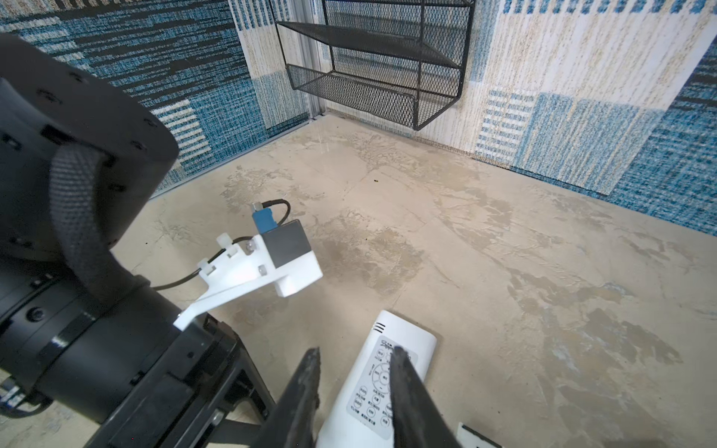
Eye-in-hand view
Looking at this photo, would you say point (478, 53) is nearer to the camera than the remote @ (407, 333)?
no

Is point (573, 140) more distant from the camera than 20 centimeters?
yes

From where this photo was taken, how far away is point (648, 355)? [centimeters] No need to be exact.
Looks like 21 centimeters.

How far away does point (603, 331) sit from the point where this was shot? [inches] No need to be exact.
Roughly 9 inches from the viewpoint.

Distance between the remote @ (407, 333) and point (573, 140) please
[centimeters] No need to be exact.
The distance is about 36 centimeters.

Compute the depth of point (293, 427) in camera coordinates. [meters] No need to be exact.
It's about 0.06 meters away.

